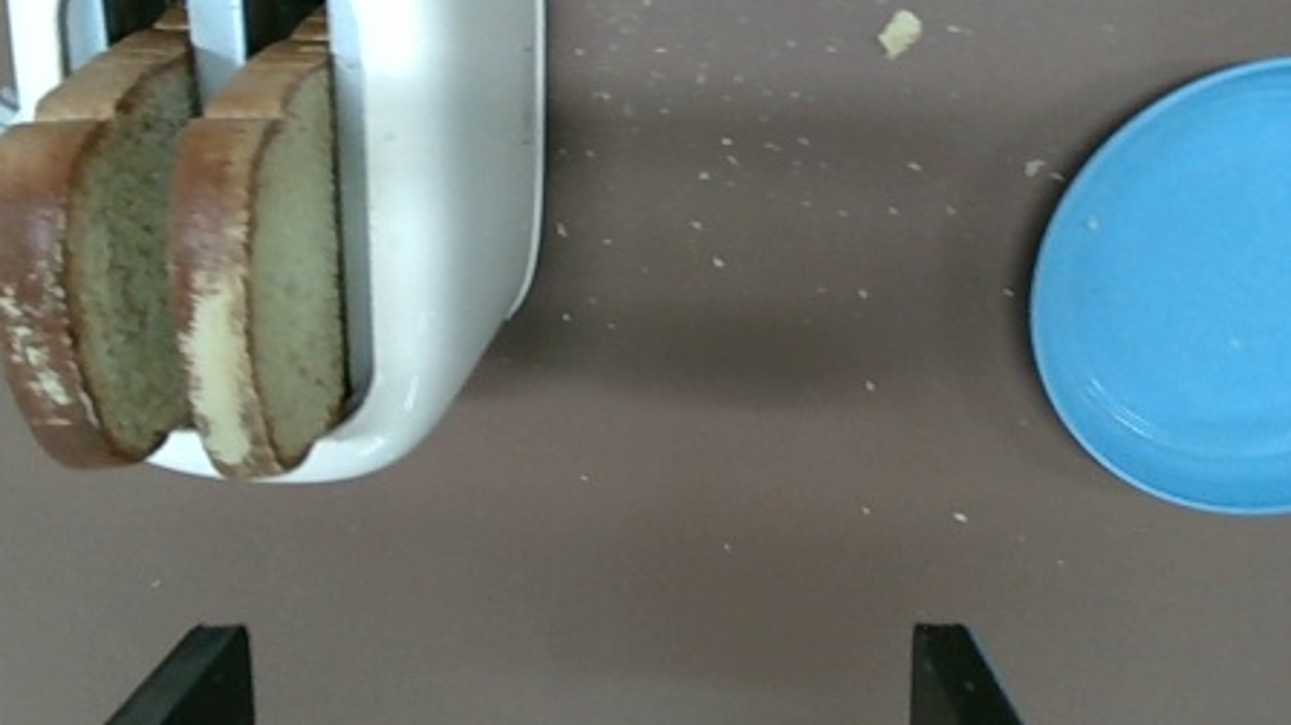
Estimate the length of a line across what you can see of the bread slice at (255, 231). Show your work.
Physical size ≈ 10.6 cm
Endpoints: (247, 65), (267, 475)
Apparent size = √((267 - 247)² + (475 - 65)²) = 410 px
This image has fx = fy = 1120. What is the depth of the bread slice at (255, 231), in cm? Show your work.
Depth = focal length × physical size / apparent size = 1120 × 10.6 / 410 = 29.0 cm
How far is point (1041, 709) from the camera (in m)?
0.55
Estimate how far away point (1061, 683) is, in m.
0.54
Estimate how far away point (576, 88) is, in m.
0.48
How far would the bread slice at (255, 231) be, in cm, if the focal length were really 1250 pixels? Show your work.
Depth = focal length × physical size / apparent size = 1250 × 10.6 / 410 = 32.3 cm
